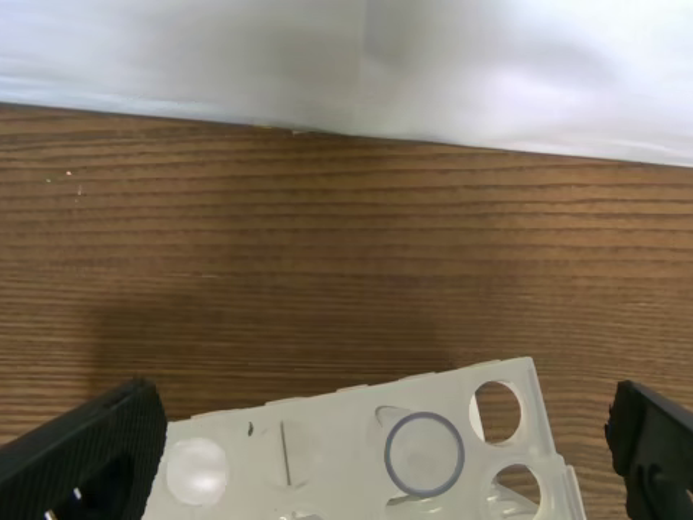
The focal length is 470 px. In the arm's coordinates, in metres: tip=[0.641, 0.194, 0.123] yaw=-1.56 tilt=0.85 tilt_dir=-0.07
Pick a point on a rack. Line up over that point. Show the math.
Rack: pixel (358, 460)
Spot straight below the gripper: (373, 416)
Gap right in the picture ≈ -0.004 m
Gap up in the picture ≈ -0.012 m
Picture right, in the arm's axes = (cos(yaw), sin(yaw)) = (cos(-1.56), sin(-1.56)) = (0.011, -1.000)
Picture up, in the arm's axes = (-sin(yaw), cos(yaw)) = (1.000, 0.011)
Move = gap right × picture right + gap up × picture up = -0.004 × (0.011, -1.000) + (-0.012) × (1.000, 0.011) = (-0.012, 0.004) m
New position = tip + move = (0.641, 0.194) + (-0.012, 0.004) = (0.629, 0.198) m
Length of the move = √((-0.012)² + 0.004²) = 0.013 m
Already lined up (within 0.02 m)? 0.013 < 0.02, so yes
